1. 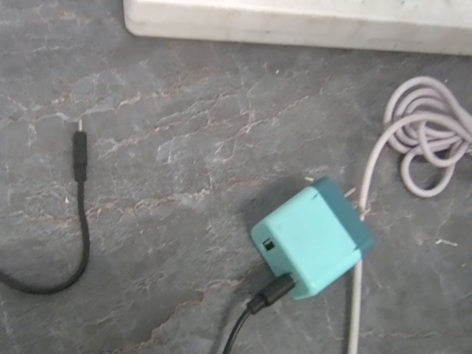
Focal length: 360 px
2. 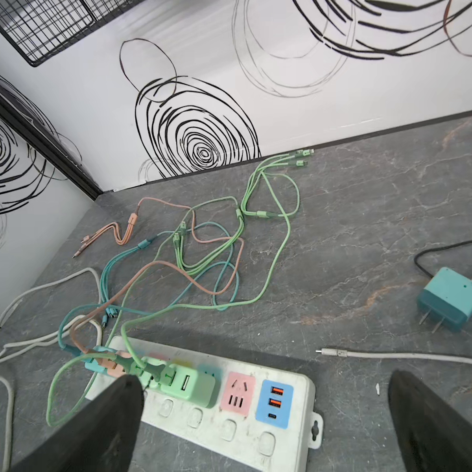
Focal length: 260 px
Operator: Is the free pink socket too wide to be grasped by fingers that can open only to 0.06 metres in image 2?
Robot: no
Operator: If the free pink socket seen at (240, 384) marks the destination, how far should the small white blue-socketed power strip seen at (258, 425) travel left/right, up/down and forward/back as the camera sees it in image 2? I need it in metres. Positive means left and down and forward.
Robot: (0.020, -0.021, 0.029)
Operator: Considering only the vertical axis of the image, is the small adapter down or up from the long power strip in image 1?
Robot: down
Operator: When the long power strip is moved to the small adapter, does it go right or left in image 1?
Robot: left
